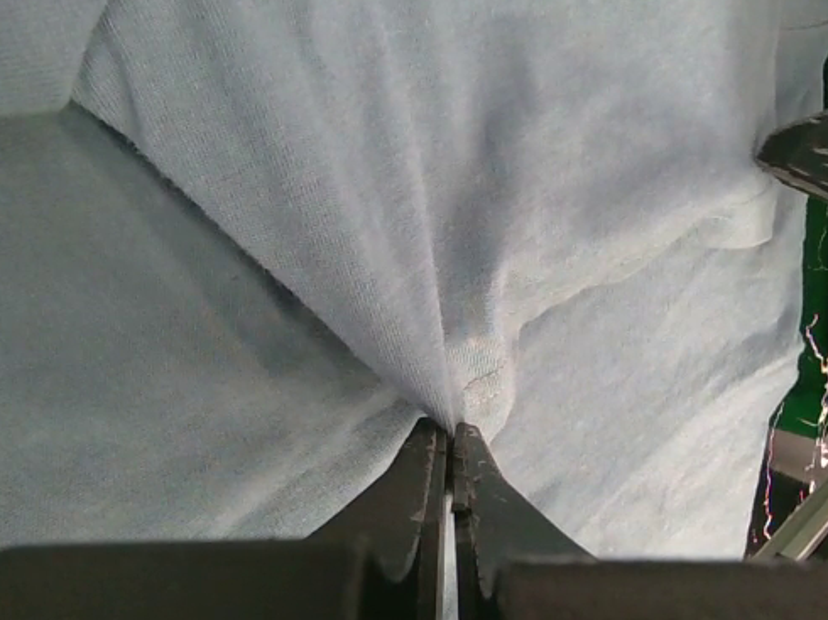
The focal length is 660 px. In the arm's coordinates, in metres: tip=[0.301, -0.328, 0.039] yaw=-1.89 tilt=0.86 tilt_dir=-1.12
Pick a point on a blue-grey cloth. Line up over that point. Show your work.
Blue-grey cloth: at (264, 205)
Spot straight below the gripper: (391, 408)
Gap right in the image ≈ -0.032 m
Gap up in the image ≈ 0.053 m
Image right, in the arm's axes = (cos(yaw), sin(yaw)) = (cos(-1.89), sin(-1.89)) = (-0.314, -0.949)
Image up, in the arm's axes = (-sin(yaw), cos(yaw)) = (0.949, -0.314)
Move = gap right × image right + gap up × image up = -0.032 × (-0.314, -0.949) + 0.053 × (0.949, -0.314) = (0.060, 0.014) m
New position = tip + move = (0.301, -0.328) + (0.060, 0.014) = (0.361, -0.314) m
Distance to move = √(0.060² + 0.014²) = 0.062 m
Already lined up (within 0.02 m)? 0.062 ≥ 0.02, so no
